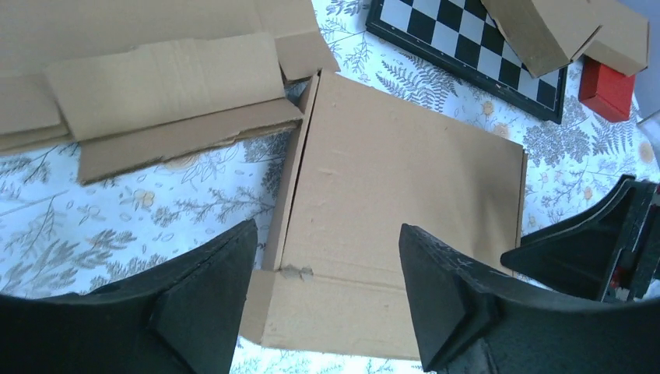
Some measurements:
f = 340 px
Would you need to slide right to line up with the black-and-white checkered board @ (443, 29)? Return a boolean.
True

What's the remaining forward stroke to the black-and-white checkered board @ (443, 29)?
Along the gripper's pointing direction, the black-and-white checkered board @ (443, 29) lies ahead of the fingertips by 0.333 m.

